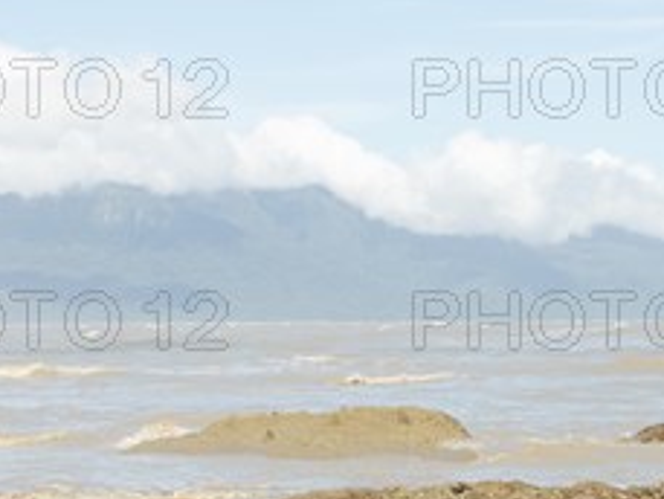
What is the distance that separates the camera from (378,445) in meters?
24.4

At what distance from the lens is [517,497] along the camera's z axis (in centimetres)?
959

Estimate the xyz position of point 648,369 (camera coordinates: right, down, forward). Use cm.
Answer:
(868, 331, 5263)

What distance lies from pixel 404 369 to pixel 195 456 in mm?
36644

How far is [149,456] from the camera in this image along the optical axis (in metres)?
23.9

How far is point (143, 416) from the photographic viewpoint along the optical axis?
1329 inches

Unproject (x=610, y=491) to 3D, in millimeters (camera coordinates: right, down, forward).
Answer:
(1411, 1236, 9732)

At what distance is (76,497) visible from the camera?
19.2 m

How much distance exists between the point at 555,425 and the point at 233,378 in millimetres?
21812

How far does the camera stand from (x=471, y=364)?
62086mm

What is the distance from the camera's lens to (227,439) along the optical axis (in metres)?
24.5

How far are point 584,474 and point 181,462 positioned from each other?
4852mm

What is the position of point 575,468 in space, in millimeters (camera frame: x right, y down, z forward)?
(2949, 2670, 23189)

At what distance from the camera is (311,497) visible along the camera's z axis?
16.1 metres

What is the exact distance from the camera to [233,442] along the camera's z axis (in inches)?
957
